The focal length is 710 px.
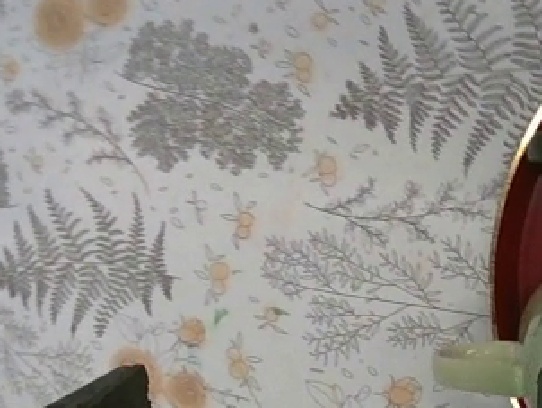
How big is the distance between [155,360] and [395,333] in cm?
16.4

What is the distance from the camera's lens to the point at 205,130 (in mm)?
438

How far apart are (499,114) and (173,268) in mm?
218

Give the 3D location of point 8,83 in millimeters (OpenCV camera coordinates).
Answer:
(-177, -80, 511)

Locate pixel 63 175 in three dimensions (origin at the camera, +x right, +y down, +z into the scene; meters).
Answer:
(-0.136, -0.018, 0.490)

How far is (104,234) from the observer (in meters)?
0.474

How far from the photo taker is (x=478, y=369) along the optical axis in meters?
0.282

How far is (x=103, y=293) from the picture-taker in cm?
47.5

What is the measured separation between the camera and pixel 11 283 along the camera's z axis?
51.3cm

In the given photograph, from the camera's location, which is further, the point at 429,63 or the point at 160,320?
the point at 160,320

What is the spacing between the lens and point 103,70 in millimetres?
474

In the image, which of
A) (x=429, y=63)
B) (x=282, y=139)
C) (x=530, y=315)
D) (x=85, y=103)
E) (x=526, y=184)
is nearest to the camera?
(x=530, y=315)

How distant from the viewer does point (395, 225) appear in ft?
1.254

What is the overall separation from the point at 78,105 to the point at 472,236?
27.1 centimetres

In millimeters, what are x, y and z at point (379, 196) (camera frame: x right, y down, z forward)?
(60, -4, 387)

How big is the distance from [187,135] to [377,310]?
0.519ft

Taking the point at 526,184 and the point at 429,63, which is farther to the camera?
the point at 429,63

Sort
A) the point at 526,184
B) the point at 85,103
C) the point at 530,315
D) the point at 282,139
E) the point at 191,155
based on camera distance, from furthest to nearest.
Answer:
1. the point at 85,103
2. the point at 191,155
3. the point at 282,139
4. the point at 526,184
5. the point at 530,315

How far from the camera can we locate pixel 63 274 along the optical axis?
0.491 metres

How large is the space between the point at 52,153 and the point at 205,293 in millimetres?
147

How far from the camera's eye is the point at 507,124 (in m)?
0.355

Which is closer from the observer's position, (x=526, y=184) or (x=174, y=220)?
(x=526, y=184)
